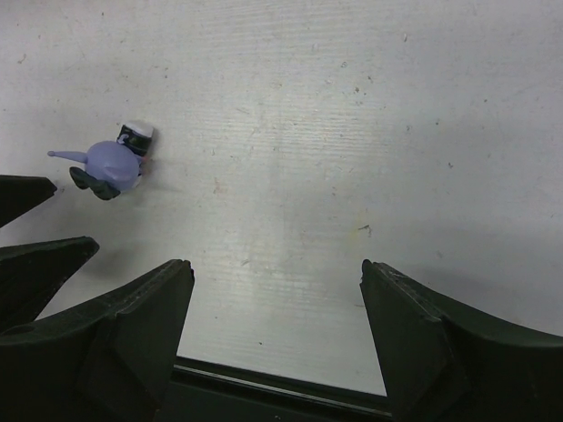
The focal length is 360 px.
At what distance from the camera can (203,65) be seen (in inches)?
9.50

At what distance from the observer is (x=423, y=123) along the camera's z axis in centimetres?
21.1

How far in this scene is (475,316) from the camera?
8.4 cm

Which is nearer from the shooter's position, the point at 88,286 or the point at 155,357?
the point at 155,357

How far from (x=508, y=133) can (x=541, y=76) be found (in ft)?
0.11

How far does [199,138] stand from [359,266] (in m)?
0.14

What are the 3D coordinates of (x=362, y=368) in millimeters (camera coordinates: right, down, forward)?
(52, 101, 228)

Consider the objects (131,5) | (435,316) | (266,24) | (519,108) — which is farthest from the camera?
(131,5)

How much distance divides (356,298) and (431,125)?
11.5 centimetres

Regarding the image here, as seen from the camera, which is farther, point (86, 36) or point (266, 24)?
point (86, 36)

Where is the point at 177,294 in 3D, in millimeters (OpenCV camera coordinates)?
(-38, 30, 129)

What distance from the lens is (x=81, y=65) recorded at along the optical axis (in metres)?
0.26

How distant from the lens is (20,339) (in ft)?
0.20

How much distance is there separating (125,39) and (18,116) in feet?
0.37

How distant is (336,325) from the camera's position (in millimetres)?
231

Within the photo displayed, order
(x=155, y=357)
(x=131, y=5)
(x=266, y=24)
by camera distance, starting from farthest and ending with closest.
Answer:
(x=131, y=5), (x=266, y=24), (x=155, y=357)

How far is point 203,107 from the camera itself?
0.797ft

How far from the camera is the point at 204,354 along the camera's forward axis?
0.834 feet

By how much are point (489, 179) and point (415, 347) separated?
151 mm

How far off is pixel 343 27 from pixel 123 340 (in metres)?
0.21

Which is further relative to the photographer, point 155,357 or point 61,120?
point 61,120

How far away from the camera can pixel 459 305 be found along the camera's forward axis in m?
0.09

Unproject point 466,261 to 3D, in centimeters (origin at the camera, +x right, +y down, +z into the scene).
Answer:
(10.8, 3.0, 21.0)
